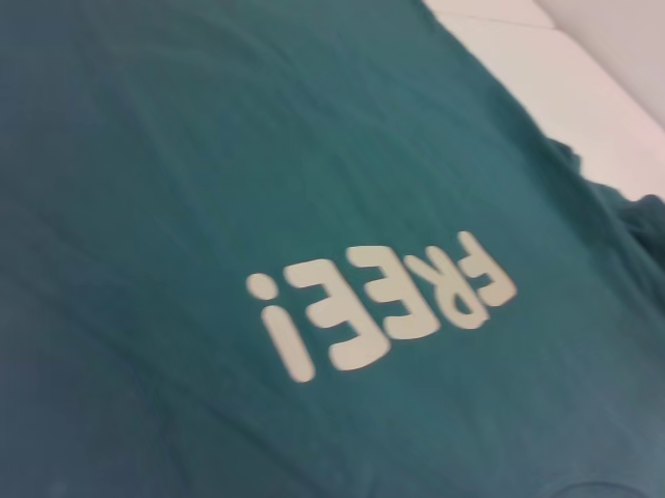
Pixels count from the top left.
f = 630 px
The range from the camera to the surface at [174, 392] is 21.4 centimeters.
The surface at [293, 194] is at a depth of 32.0 centimeters.
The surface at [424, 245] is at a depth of 35.1 centimeters.
